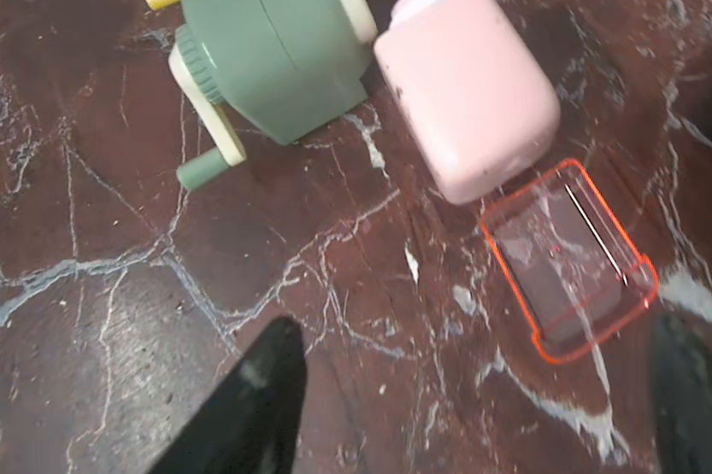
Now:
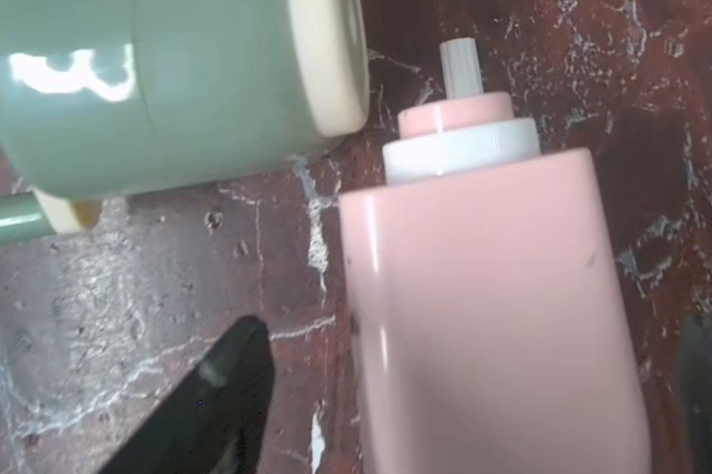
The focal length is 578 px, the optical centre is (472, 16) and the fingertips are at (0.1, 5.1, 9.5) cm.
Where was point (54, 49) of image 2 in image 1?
[227, 30]
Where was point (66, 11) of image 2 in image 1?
[227, 10]
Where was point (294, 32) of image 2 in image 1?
out of view
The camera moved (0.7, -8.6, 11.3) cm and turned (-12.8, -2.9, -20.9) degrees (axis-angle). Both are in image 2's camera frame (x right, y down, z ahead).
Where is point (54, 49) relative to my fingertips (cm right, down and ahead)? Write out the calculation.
Match in image 1: (227, 30)
Lens distortion: small
Without the rotation = (227, 30) rotated by (12.8, 2.9, 20.9) degrees = (287, -182)
Shift in x = 287 - 54 = 233 px
Pixels from centre = 287 - 472 = -185 px
Depth = (focal length * move right - pixels from centre * move ahead) / shift = (578 * 0.7 - (-185) * 11.3) / 233 = (404.6 - (-2090.5)) / 233 = 2495.1 / 233 = 10.7 cm
Right of the camera = (x - centre x) * depth / focal length = (54 - 472) * 10.7 / 578 = -7.7 cm
Down from the camera = (y - centre y) * depth / focal length = (49 - 16) * 10.7 / 578 = 0.6 cm
Offset = (right, down, depth) - fingertips = (-7.7, 0.6, 10.7) - (0.1, 5.1, 9.5) = (-7.8, -4.5, 1.2) cm
Would closing now pinch that exact spot? no
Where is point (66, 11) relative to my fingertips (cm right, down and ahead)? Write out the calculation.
Match in image 1: (227, 10)
Lens distortion: small
Without the rotation = (227, 10) rotated by (12.8, 2.9, 20.9) degrees = (293, -203)
Shift in x = 293 - 66 = 227 px
Pixels from centre = 293 - 472 = -179 px
Depth = (focal length * move right - pixels from centre * move ahead) / shift = (578 * 0.7 - (-179) * 11.3) / 227 = (404.6 - (-2022.7)) / 227 = 2427.3 / 227 = 10.7 cm
Right of the camera = (x - centre x) * depth / focal length = (66 - 472) * 10.7 / 578 = -7.5 cm
Down from the camera = (y - centre y) * depth / focal length = (11 - 16) * 10.7 / 578 = -0.1 cm
Offset = (right, down, depth) - fingertips = (-7.5, -0.1, 10.7) - (0.1, 5.1, 9.5) = (-7.6, -5.2, 1.2) cm
Would closing now pinch that exact spot? no
